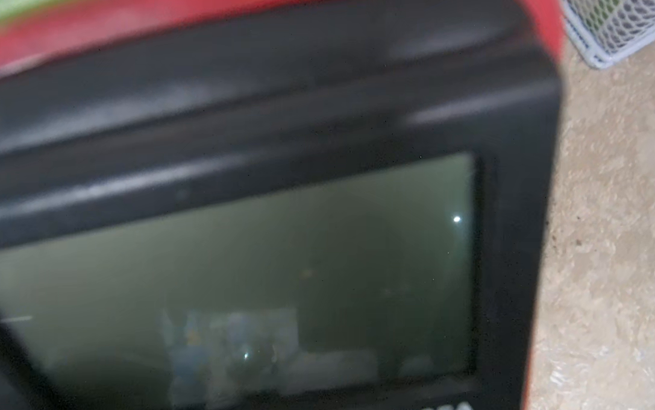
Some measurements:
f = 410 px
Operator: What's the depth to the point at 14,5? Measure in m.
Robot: 0.281 metres
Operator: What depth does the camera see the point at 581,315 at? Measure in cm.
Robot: 19.6 centimetres
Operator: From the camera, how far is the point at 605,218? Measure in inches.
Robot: 8.0 inches
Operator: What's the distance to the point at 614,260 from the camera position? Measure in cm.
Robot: 19.9 centimetres
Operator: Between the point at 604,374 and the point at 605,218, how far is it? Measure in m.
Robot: 0.070 metres
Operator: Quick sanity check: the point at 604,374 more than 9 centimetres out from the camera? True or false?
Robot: true
